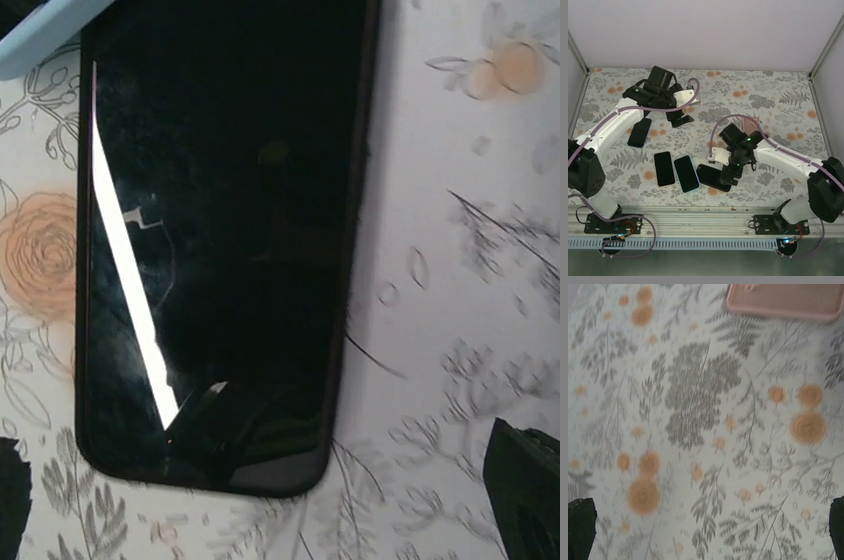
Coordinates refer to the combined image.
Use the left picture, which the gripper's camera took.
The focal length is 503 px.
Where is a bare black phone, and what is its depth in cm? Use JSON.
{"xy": [215, 235], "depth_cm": 13.9}
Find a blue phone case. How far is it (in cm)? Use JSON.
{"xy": [12, 35], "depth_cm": 11.6}
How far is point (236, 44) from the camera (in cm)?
13.0
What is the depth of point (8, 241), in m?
0.151
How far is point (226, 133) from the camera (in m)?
0.133
